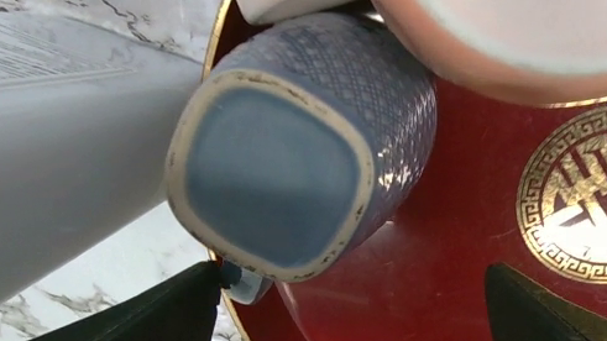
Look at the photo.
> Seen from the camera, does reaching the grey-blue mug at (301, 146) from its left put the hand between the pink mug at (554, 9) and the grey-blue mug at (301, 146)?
no
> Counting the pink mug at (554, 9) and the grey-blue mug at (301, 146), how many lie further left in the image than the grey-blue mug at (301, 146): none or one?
none
